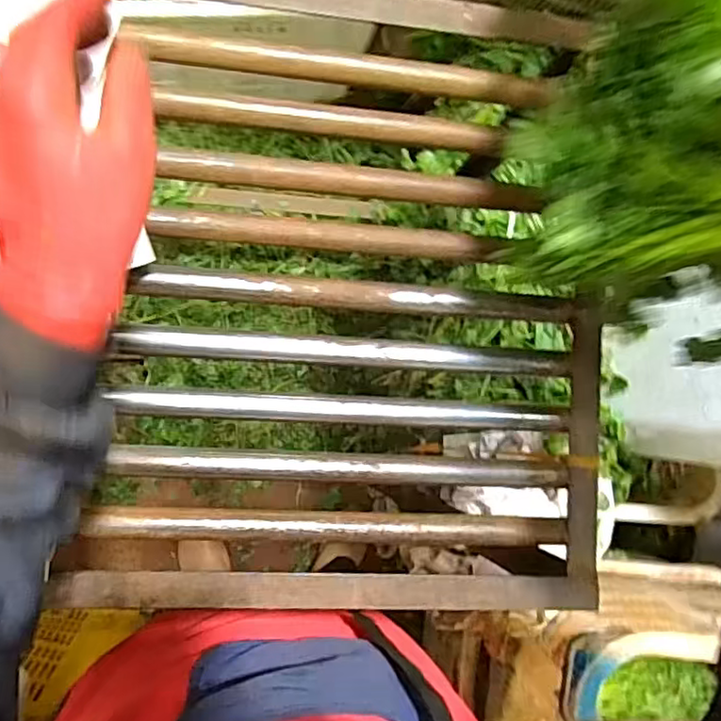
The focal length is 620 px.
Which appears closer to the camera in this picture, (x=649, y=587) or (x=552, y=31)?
(x=552, y=31)

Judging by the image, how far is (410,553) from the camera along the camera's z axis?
2.984ft

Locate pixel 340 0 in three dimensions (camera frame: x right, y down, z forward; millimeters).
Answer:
(-17, -291, 507)

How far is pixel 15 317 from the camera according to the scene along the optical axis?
9.49 inches

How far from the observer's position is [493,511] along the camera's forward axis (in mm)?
832

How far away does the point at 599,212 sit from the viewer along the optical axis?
38.2 centimetres

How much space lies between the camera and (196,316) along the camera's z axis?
3.873ft

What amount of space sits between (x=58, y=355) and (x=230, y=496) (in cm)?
105.6

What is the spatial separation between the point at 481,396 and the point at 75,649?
28.63 inches

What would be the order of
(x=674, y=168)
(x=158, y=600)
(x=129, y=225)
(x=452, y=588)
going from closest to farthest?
(x=129, y=225), (x=674, y=168), (x=158, y=600), (x=452, y=588)

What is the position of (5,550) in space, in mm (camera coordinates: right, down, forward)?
(-146, 78, 242)

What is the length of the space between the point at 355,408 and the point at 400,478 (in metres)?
0.07

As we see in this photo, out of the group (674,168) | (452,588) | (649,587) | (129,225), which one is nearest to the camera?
(129,225)

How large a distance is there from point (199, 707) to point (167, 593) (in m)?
0.08

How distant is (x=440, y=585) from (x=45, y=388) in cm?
36.1

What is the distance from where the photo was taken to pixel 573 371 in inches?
21.32

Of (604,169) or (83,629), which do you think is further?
(83,629)

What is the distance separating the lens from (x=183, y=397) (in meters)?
0.47

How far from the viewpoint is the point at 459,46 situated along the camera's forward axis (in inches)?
40.26

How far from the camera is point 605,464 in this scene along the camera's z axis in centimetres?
93.1

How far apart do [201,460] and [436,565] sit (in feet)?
1.72

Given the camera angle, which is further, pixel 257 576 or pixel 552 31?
pixel 552 31

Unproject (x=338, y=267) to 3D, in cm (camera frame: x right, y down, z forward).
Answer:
(-4.5, -18.5, 122.8)
